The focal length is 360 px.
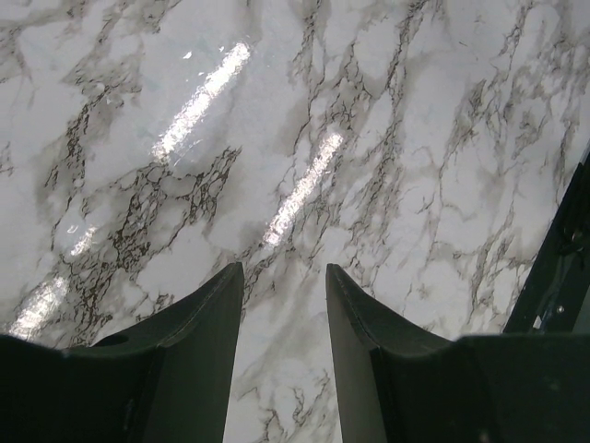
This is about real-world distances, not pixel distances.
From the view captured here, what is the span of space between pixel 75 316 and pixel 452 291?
352 mm

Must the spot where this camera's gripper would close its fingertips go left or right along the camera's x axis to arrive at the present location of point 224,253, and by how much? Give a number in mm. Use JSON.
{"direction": "left", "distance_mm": 50}

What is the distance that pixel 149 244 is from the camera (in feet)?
0.840

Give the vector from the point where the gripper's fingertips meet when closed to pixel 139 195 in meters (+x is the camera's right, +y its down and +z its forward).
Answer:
(-0.105, -0.040, 0.104)

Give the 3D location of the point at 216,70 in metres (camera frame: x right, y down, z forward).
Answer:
(-0.062, -0.119, 0.275)

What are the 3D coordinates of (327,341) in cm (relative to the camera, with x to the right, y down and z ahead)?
(2.7, 10.4, 32.3)

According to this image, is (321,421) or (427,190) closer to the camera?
(321,421)

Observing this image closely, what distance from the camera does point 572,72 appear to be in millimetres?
489

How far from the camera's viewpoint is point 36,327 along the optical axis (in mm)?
227

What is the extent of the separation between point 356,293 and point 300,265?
205mm

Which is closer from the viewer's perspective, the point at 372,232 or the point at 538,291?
the point at 372,232

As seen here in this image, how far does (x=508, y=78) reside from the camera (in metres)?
0.428

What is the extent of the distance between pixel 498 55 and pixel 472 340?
1.616 ft

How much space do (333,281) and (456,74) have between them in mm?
362

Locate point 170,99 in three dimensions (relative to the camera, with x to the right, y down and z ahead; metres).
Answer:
(-0.092, -0.092, 0.260)

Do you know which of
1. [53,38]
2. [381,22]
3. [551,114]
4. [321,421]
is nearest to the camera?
[53,38]

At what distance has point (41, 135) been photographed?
227 millimetres

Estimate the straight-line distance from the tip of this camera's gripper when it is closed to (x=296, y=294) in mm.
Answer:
164

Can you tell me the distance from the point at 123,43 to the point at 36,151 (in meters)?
0.093

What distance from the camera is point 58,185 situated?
0.759ft

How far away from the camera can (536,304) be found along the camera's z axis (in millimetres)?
461

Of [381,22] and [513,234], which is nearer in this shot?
[381,22]

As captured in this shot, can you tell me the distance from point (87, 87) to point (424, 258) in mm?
329

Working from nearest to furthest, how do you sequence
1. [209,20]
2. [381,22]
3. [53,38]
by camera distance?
[53,38]
[209,20]
[381,22]

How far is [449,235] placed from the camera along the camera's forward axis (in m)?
0.389

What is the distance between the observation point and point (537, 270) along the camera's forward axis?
46.2cm

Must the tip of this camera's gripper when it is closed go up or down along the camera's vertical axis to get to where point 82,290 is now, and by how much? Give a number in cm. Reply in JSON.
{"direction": "down", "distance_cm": 2.4}
